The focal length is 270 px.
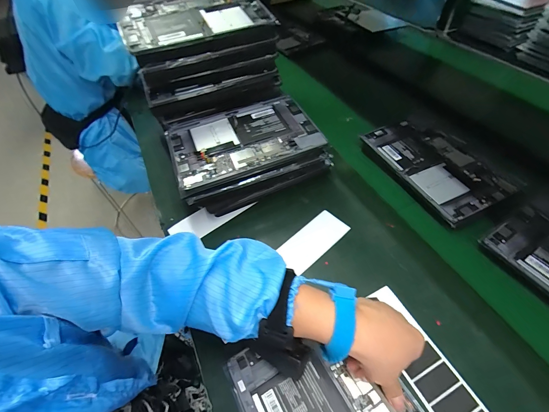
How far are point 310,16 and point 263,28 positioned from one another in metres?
0.77

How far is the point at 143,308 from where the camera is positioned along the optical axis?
27.4cm

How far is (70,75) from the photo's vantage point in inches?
28.88

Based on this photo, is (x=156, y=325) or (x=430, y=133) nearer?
(x=156, y=325)

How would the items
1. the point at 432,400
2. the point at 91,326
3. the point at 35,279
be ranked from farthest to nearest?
the point at 432,400 → the point at 91,326 → the point at 35,279

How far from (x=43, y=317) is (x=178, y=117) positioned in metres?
0.43

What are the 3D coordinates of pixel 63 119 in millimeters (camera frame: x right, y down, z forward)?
(-671, -274, 854)

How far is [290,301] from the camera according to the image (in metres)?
0.26

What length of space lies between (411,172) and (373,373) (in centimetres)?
37.2

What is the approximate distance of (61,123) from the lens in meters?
0.86

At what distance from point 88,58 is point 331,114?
63.1 centimetres

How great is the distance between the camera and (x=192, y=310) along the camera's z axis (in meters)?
0.28

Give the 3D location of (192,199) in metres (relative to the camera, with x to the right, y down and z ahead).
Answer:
(-0.132, -0.010, 0.438)

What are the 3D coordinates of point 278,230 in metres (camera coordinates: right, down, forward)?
(0.008, 0.047, 0.528)

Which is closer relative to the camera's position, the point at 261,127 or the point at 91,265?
the point at 91,265

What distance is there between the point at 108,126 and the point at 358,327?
0.97m

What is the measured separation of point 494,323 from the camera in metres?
0.37

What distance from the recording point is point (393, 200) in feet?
1.63

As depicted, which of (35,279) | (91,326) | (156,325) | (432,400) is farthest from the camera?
(432,400)

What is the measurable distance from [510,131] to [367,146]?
24.36 inches

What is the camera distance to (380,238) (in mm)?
454

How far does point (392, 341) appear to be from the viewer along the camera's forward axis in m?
0.27

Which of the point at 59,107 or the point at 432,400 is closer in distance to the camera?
the point at 432,400
